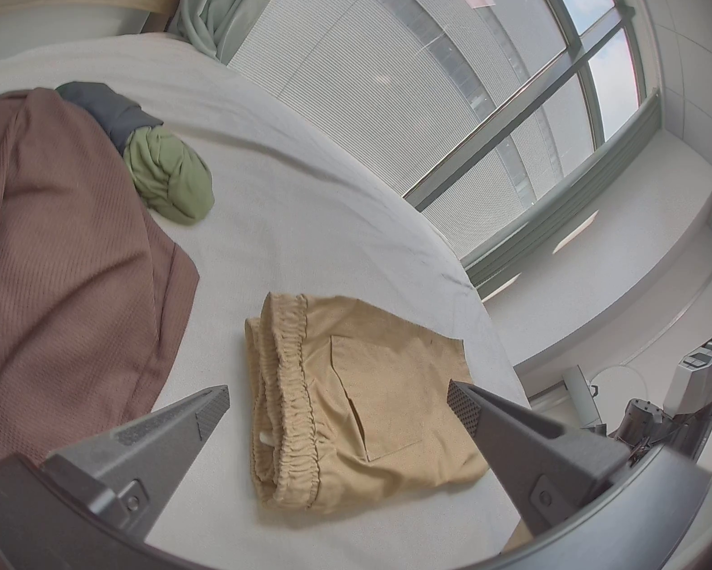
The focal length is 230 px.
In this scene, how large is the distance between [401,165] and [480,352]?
44.48 inches

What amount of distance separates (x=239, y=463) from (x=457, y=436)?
0.310m

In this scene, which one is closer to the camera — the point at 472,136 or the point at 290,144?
the point at 290,144

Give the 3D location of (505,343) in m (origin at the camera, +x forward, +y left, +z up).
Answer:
(1.806, -1.276, -0.509)

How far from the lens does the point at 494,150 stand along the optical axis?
119.2 cm

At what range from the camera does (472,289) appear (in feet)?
4.015

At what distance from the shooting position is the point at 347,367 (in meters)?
0.226

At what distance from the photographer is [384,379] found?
25.4cm

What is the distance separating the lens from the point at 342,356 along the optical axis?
9.07 inches

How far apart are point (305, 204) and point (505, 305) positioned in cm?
208.8

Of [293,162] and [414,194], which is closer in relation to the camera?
[293,162]

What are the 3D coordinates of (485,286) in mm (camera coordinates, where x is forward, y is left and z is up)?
(1970, -1161, -20)

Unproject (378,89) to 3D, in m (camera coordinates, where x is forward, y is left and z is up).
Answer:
(0.943, -0.134, 0.967)

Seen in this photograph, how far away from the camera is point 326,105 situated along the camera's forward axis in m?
0.958

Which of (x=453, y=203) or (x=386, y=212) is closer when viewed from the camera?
(x=386, y=212)

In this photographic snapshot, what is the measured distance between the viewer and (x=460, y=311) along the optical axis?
0.748 meters

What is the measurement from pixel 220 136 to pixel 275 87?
0.854m

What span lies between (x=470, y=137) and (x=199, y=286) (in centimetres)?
161.4

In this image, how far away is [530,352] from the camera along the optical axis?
1.641 m

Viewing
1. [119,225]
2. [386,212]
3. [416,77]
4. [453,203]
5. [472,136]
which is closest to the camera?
[119,225]

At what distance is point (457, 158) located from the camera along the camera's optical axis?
1.263 m

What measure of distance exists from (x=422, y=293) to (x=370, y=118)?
101.4cm

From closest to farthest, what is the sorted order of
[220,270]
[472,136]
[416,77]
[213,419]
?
[213,419], [220,270], [416,77], [472,136]
